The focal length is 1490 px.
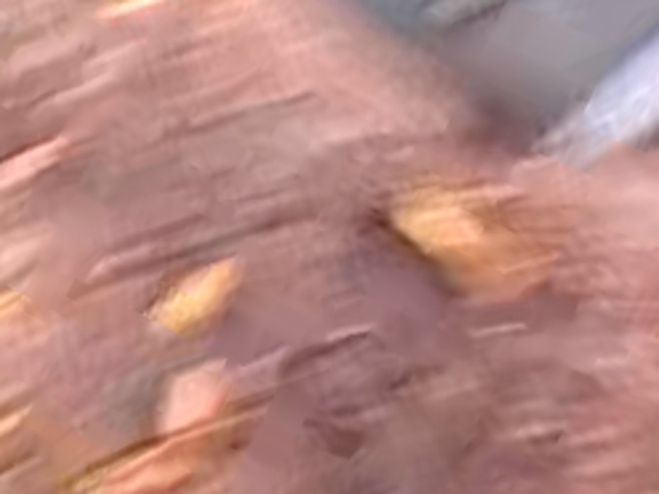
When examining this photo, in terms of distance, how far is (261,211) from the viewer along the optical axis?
167.0 cm

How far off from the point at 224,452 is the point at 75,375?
0.176 metres

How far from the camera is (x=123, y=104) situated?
1.698 metres

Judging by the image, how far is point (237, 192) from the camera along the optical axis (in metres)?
1.678

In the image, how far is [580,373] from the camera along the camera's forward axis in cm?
160.9

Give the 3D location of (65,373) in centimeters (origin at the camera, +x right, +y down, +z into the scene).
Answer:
(-27.6, 13.1, 153.4)

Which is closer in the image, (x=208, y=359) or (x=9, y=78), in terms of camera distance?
(x=208, y=359)

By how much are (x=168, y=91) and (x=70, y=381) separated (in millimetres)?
373

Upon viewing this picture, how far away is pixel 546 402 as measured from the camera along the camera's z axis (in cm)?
159.1

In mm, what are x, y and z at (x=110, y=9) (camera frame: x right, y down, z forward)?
(-266, -286, 1810)

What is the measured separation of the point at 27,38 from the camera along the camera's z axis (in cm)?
185.8

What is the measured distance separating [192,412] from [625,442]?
44.9 cm

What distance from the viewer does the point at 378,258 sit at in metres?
1.662

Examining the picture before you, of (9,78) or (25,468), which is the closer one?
(25,468)

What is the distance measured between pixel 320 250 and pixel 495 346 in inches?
8.47

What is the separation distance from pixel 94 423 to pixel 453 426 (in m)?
0.374

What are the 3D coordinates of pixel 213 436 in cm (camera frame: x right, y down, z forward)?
(-11.9, 19.5, 152.0)

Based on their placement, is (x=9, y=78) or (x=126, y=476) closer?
(x=126, y=476)

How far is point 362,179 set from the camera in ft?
5.550

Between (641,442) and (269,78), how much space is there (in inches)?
22.58

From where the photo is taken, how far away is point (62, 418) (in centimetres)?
151.6
